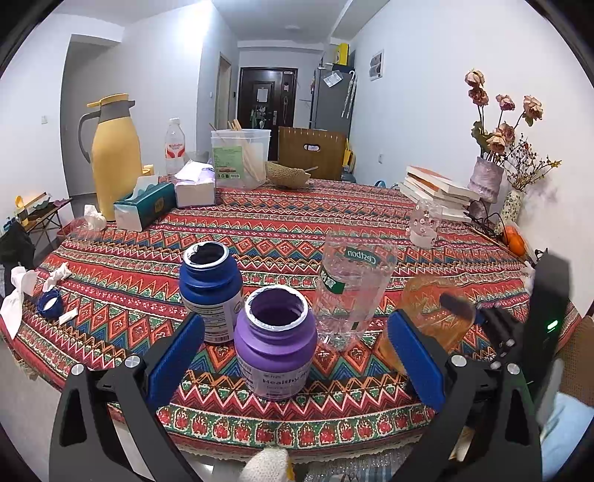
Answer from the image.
The depth at the spot at (415,424) is 5.8 inches.
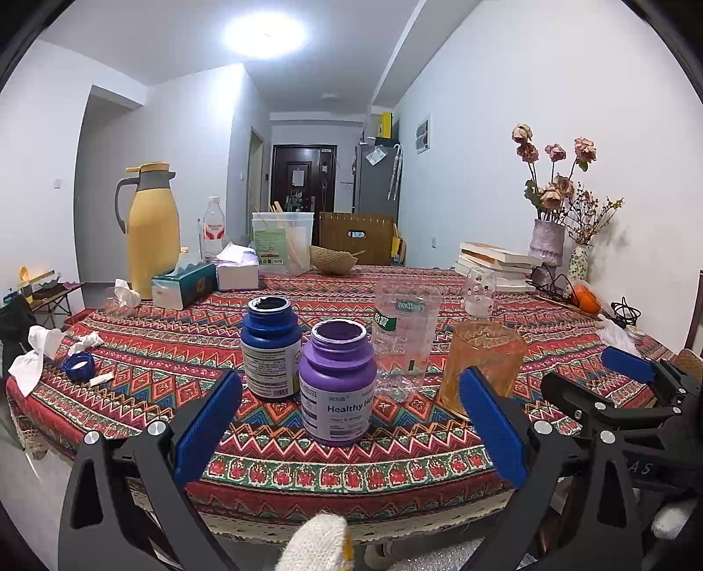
The depth at the spot at (470,145) is 56.5 inches.
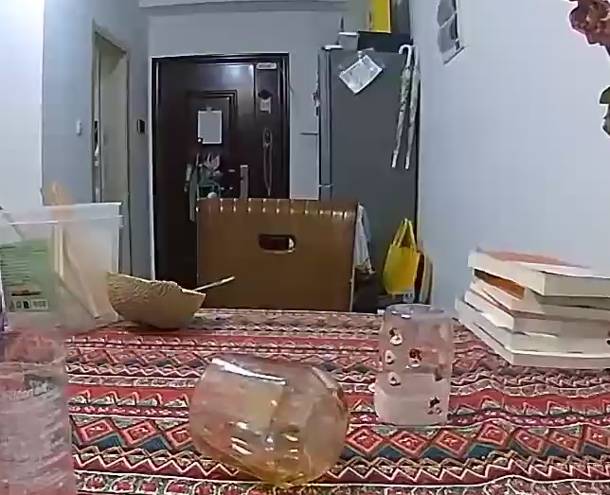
The depth at the spot at (417,185) is 130.4 inches.
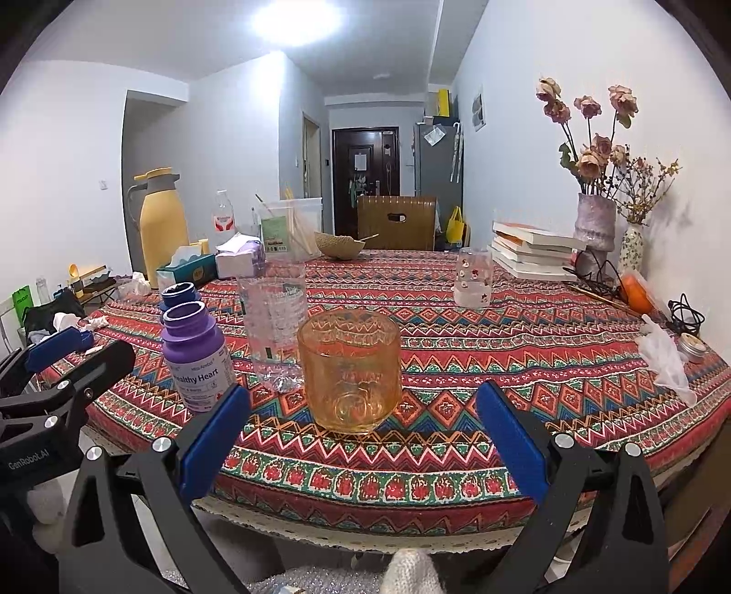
The depth at the spot at (471,454) is 7.2 inches.
